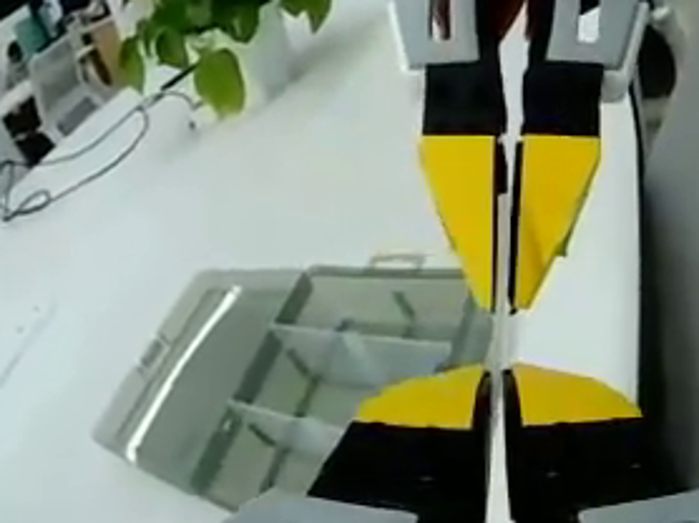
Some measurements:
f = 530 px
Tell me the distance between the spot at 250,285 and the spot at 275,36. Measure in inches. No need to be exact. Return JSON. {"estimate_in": 19}
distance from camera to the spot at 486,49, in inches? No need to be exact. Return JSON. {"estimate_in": 5}
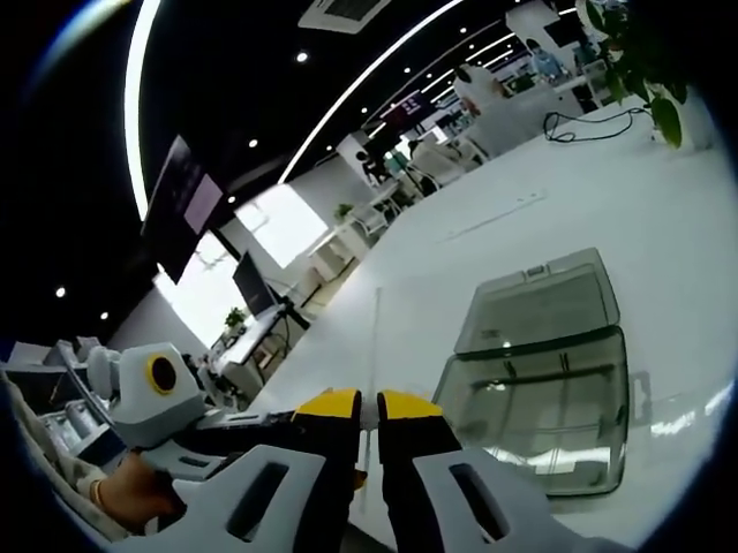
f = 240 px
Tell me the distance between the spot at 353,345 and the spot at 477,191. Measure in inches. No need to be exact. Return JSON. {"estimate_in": 24}
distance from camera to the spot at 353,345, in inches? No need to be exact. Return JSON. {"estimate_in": 19}
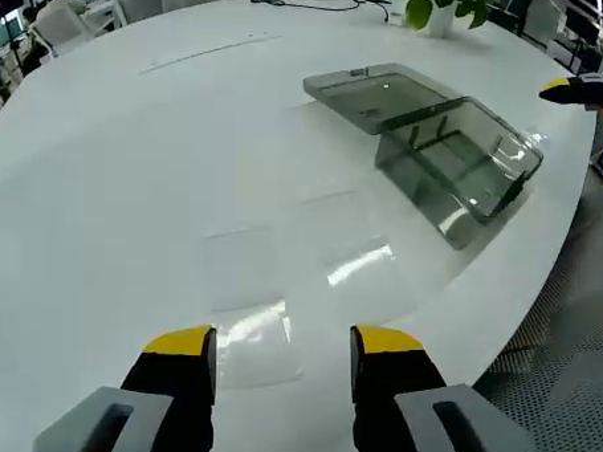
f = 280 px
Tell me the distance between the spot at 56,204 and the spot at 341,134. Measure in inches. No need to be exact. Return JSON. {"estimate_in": 12}
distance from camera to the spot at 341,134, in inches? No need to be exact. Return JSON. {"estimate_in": 11}
